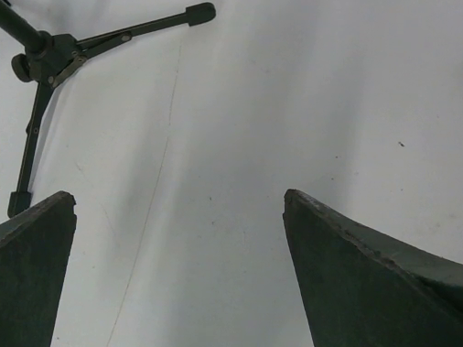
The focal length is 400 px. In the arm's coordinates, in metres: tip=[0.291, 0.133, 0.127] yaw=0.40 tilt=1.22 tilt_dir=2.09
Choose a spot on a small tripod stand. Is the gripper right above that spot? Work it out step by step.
Small tripod stand: at (54, 56)
Going straight down, the gripper lands at: (232, 232)
Offset right in the image ~ -0.117 m
Offset up in the image ~ 0.123 m
Image right, in the arm's axes = (cos(yaw), sin(yaw)) = (cos(0.40), sin(0.40)) = (0.921, 0.389)
Image up, in the arm's axes = (-sin(yaw), cos(yaw)) = (-0.389, 0.921)
Move = offset right * image right + offset up * image up = -0.117 * (0.921, 0.389) + 0.123 * (-0.389, 0.921) = (-0.156, 0.068) m
New position = tip + move = (0.291, 0.133) + (-0.156, 0.068) = (0.135, 0.201) m
Length of the move = sqrt((-0.156)**2 + 0.068**2) = 0.170 m
Lined up (within 0.02 m)? 0.170 >= 0.02, so no
